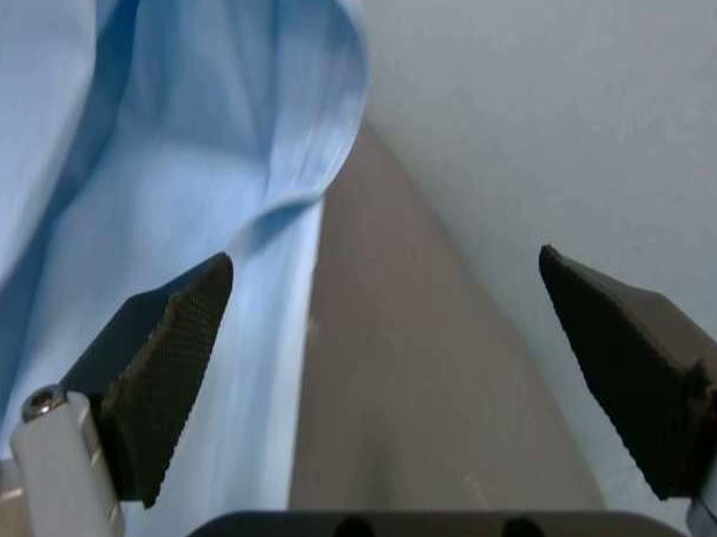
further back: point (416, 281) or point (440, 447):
Point (416, 281)
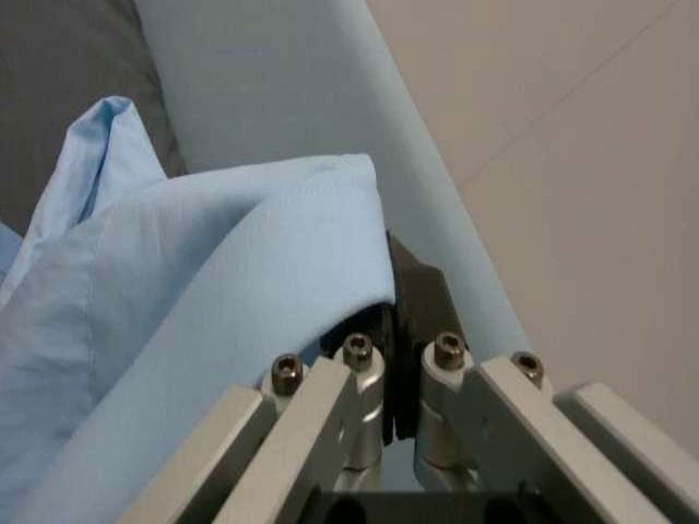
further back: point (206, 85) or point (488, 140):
Point (206, 85)
